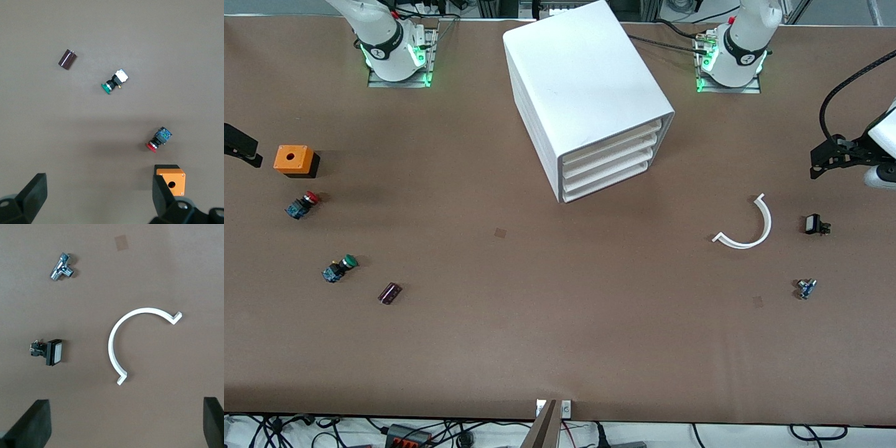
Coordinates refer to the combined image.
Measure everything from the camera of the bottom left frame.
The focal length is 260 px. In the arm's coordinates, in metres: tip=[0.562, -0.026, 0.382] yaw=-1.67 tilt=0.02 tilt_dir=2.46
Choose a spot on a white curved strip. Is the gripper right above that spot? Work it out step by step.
White curved strip: at (119, 324)
Spot straight below the gripper: (142, 316)
Gap right in the image ≈ -0.047 m
Gap up in the image ≈ -0.015 m
Image right, in the arm's axes = (cos(yaw), sin(yaw)) = (cos(-1.67), sin(-1.67)) = (-0.099, -0.995)
Image up, in the arm's axes = (-sin(yaw), cos(yaw)) = (0.995, -0.099)
Move = gap right × image right + gap up × image up = -0.047 × (-0.099, -0.995) + (-0.015) × (0.995, -0.099) = (-0.010, 0.048) m
Goal = tip + move = (0.562, -0.026) + (-0.010, 0.048) = (0.552, 0.022) m
Length of the move = √((-0.010)² + 0.048²) = 0.049 m
Lined up (within 0.02 m)? 0.049 ≥ 0.02, so no
